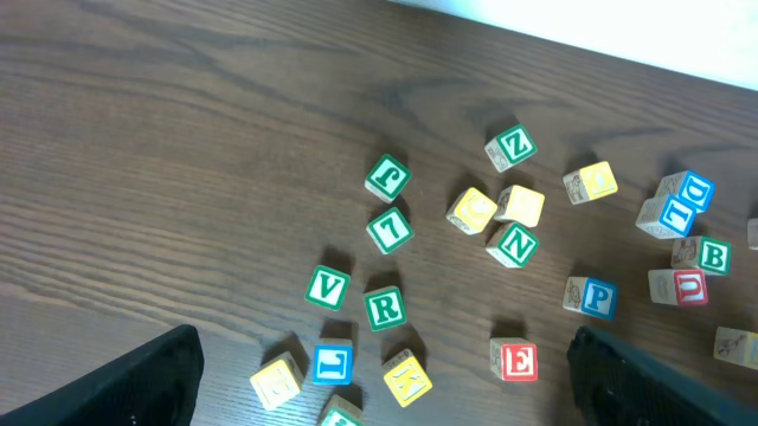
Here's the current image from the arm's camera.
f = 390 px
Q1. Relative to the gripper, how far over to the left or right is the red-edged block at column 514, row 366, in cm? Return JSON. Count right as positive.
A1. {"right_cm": 11.1}

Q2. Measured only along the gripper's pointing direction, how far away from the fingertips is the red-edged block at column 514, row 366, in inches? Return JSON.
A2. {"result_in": 6.3}

